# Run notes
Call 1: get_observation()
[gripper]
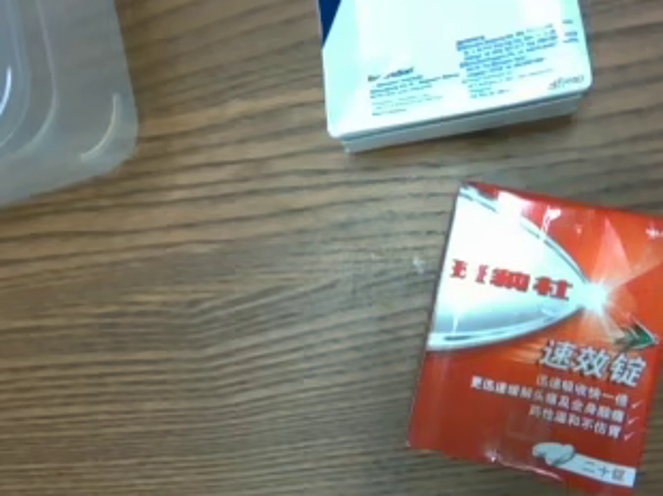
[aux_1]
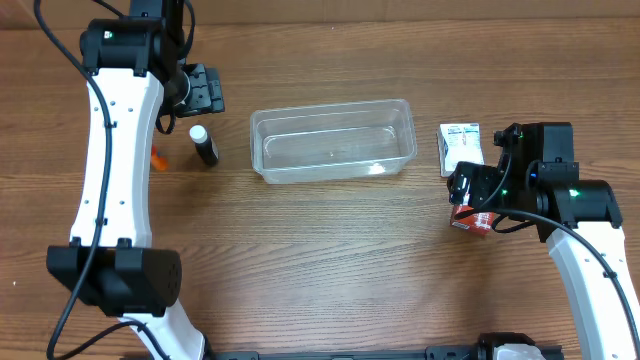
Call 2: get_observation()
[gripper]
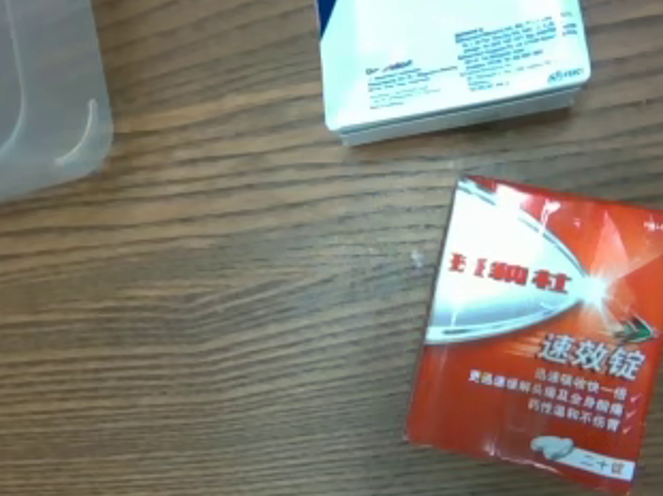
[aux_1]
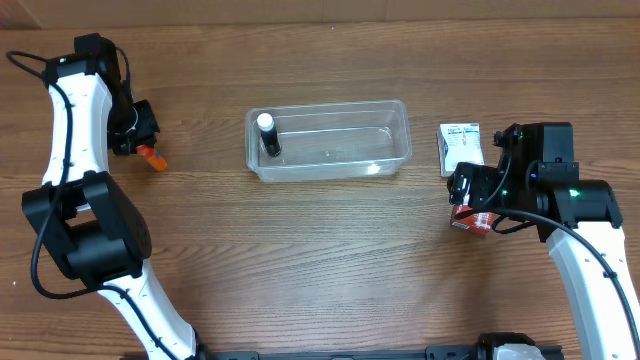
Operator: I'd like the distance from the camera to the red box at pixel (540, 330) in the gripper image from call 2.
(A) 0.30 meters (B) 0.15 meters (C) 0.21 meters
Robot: (C) 0.21 meters
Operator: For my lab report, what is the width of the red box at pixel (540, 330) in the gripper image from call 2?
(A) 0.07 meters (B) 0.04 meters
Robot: (A) 0.07 meters
